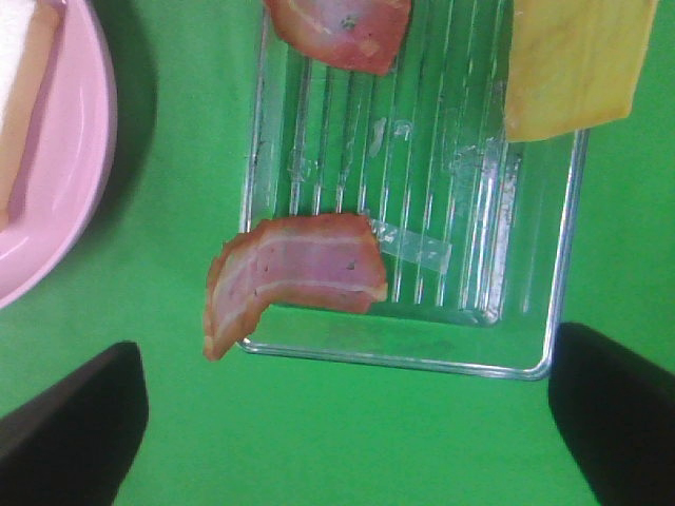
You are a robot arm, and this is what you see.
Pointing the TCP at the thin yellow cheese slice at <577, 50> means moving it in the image up.
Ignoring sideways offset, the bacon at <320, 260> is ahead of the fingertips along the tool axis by 134 mm.
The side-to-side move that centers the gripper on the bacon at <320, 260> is 6 mm to the left.
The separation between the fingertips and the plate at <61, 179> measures 195 mm.
